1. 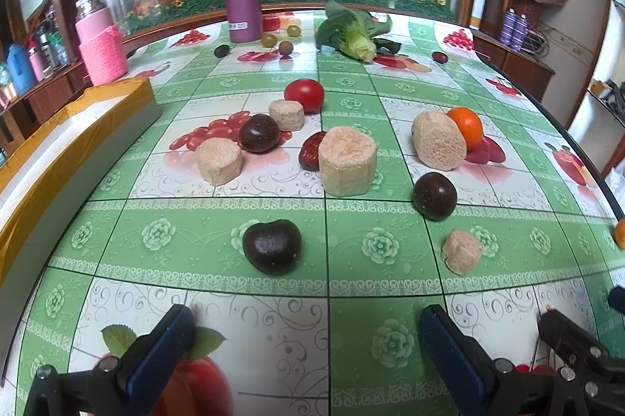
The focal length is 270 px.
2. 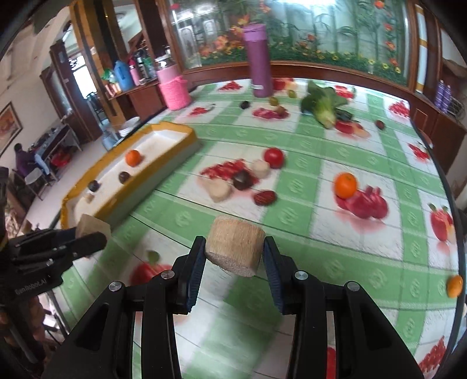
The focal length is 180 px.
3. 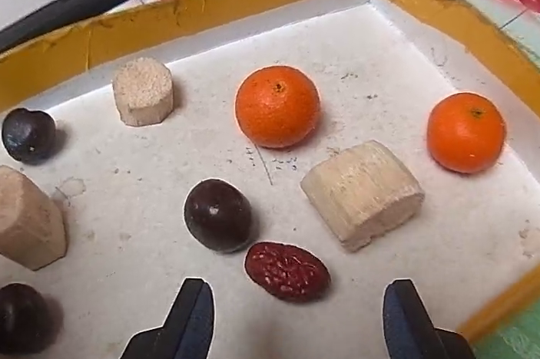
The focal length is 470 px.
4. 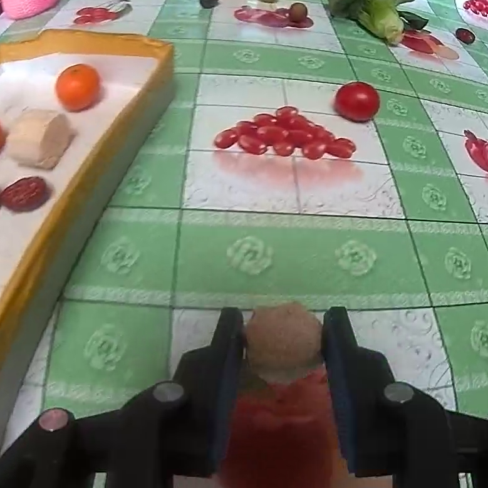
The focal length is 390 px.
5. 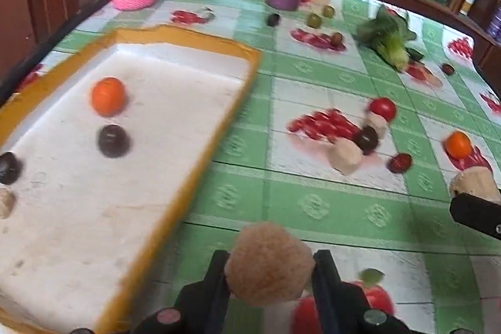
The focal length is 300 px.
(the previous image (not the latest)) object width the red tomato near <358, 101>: 3.4 cm
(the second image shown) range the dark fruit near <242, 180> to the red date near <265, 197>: 3.9 cm
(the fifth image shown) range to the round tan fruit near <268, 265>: 9.9 cm
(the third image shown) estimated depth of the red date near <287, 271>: 16.0 cm
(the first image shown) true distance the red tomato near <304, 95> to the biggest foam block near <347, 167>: 9.7 cm
